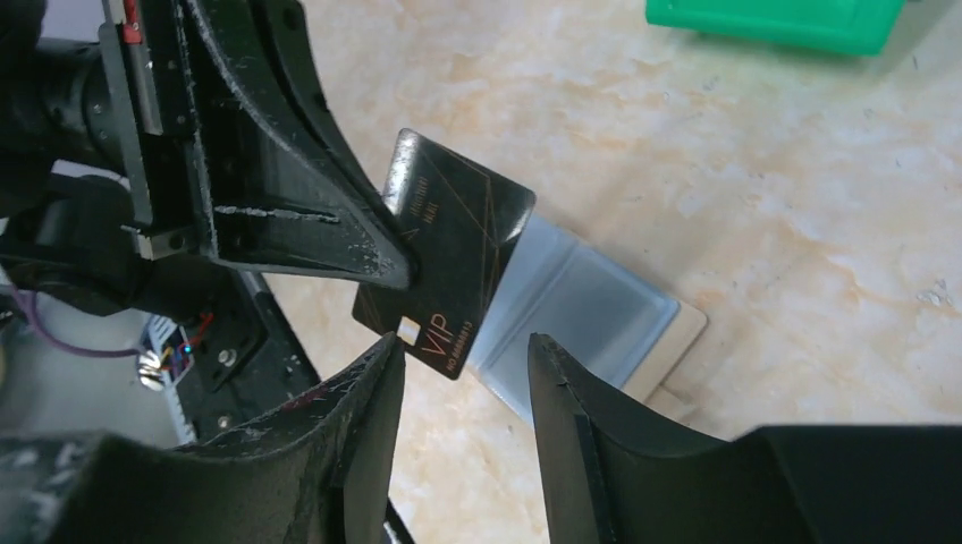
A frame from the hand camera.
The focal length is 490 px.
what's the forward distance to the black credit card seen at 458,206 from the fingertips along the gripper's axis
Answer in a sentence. In the gripper's forward direction, the gap from the tips to the black credit card seen at 458,206 measures 5.1 cm.
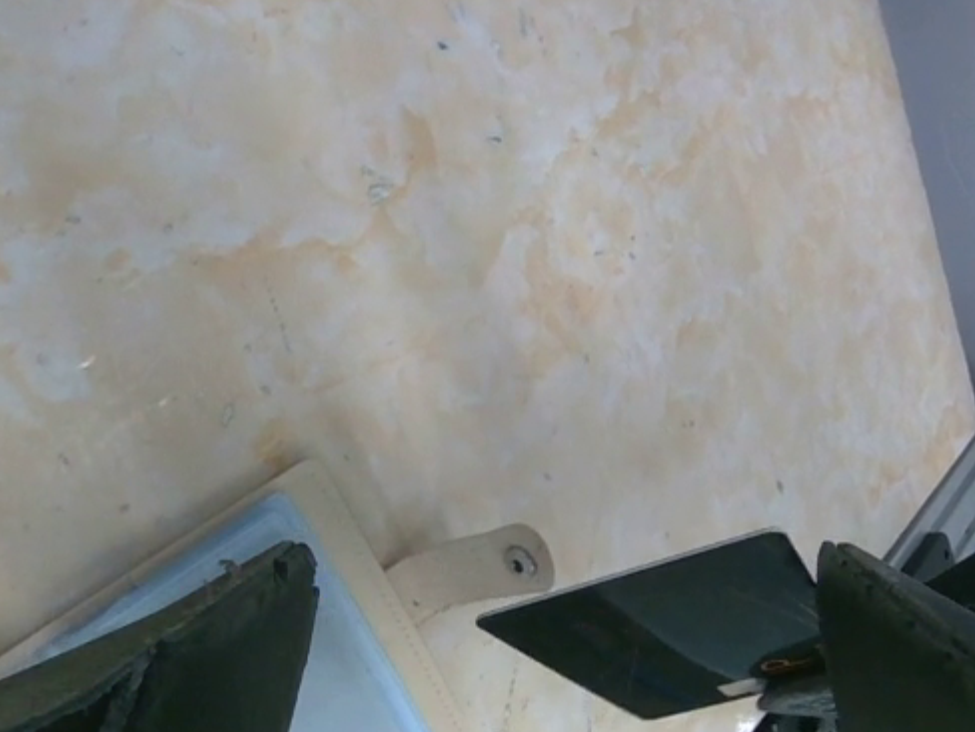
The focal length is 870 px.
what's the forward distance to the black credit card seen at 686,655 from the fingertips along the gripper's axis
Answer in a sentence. In the gripper's forward direction, the gap from the tips to the black credit card seen at 686,655 measures 0.9 cm.
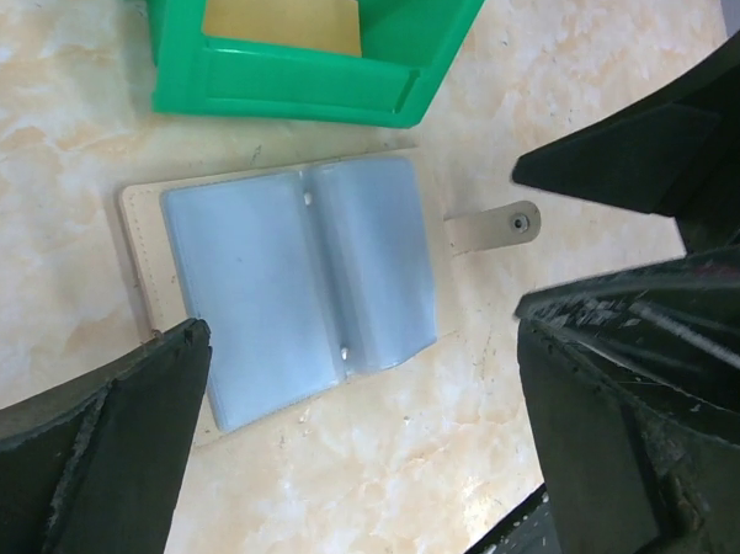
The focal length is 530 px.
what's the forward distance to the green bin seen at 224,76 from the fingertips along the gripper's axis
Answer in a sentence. In the gripper's forward direction, the gap from the tips to the green bin seen at 224,76 measures 8.7 cm.
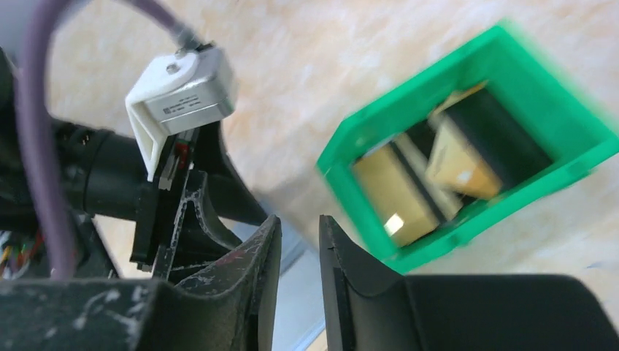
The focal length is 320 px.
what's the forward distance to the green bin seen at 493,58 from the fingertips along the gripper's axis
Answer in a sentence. In the gripper's forward direction, the gap from the tips to the green bin seen at 493,58 measures 16.5 cm.
